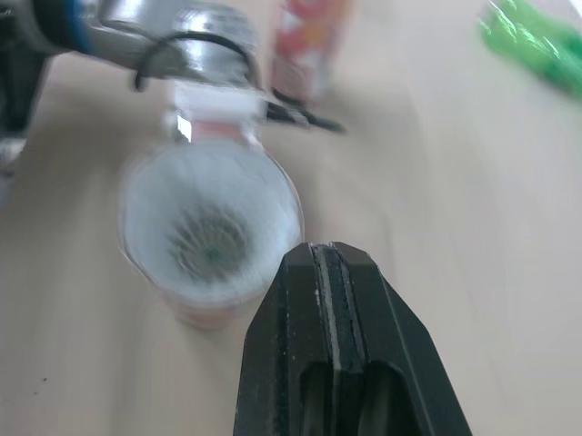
* **greater camera distance (the spot at pixel (521, 46), the spot at pixel (390, 224)):** spot at pixel (521, 46)
* **further back: the spot at pixel (215, 72) or the spot at pixel (277, 78):** spot at pixel (277, 78)
* **lens-to-spot at pixel (347, 313) distance (millimeters):** 64
* **nearer item, the spot at pixel (81, 14) vs the spot at pixel (298, 93):** spot at pixel (81, 14)
* **distance from the spot at pixel (298, 93) to the spot at pixel (521, 46) (millimeters):** 389
